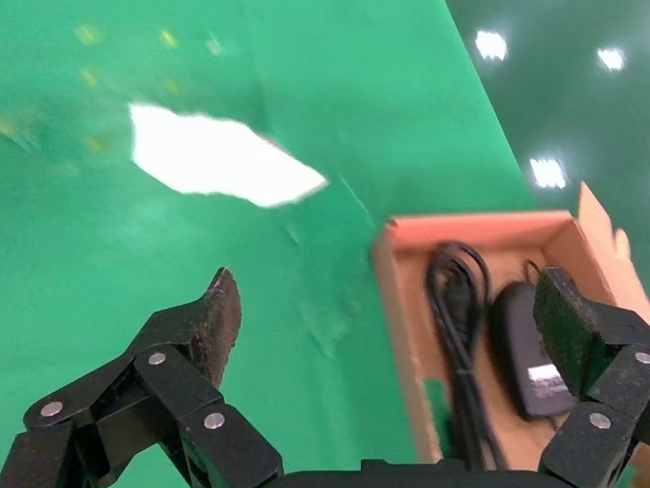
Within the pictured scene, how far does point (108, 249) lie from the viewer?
1.088 ft

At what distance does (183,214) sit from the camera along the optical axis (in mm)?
357

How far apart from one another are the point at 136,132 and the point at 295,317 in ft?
0.65

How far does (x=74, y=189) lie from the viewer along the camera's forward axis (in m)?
0.35

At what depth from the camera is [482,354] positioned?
354mm

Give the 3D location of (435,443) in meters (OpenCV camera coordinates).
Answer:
(0.071, 0.127, 0.287)

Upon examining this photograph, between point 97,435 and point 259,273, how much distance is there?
258 millimetres

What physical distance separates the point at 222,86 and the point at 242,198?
0.395 feet

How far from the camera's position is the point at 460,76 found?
51.4 cm

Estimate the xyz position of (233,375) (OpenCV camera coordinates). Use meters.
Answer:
(-0.060, 0.088, 0.310)

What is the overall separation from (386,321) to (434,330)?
0.04 m

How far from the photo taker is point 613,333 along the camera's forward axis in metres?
0.10

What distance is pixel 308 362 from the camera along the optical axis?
325 mm

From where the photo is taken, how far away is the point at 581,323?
112mm

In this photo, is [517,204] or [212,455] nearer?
[212,455]

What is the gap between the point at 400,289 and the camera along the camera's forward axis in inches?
12.87

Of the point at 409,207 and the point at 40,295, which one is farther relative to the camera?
the point at 409,207

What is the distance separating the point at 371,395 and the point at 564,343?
0.22m

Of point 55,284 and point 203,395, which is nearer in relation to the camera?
point 203,395

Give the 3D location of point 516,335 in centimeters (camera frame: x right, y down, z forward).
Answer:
(14.9, 7.1, 34.8)

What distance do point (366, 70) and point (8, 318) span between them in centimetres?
37.9

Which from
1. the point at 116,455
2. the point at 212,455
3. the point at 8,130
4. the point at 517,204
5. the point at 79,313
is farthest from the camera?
the point at 517,204

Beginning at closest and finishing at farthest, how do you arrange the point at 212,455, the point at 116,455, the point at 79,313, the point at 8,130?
the point at 212,455 → the point at 116,455 → the point at 79,313 → the point at 8,130
